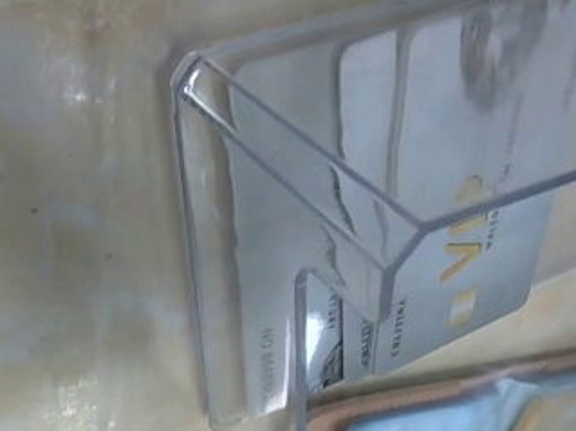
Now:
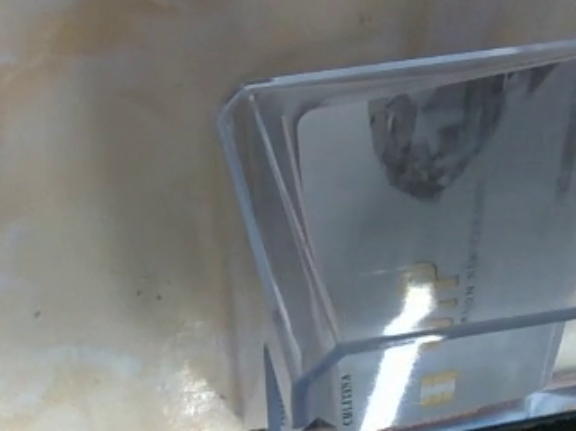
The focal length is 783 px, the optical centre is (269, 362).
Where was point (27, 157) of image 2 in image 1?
[133, 90]
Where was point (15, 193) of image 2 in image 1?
[115, 125]
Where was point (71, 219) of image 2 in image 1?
[157, 158]
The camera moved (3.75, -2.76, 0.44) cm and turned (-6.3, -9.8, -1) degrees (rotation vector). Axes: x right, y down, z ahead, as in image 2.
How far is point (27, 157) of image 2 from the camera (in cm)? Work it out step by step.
In image 1: (133, 90)
Lens distortion: small
Without the rotation = (133, 90) rotated by (6.3, 9.8, 1) degrees = (271, -7)
Parallax in x = 271 − 27 = 244 px
Pixels from centre = 271 − 269 = 2 px
Depth = (focal length × move right − pixels from centre × move ahead) / parallax = (783 × 3.75 − 2 × 0.44) / 244 = (2936.25 − 0.88) / 244 = 2935.37 / 244 = 12.0 cm
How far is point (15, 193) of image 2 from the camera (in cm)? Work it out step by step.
In image 1: (115, 125)
Lens distortion: small
Without the rotation = (115, 125) rotated by (6.3, 9.8, 1) degrees = (253, 31)
Parallax in x = 253 − 15 = 238 px
Pixels from centre = 253 − 269 = -16 px
Depth = (focal length × move right − pixels from centre × move ahead) / parallax = (783 × 3.75 − (-16) × 0.44) / 238 = (2936.25 − (-7.04)) / 238 = 2943.29 / 238 = 12.4 cm
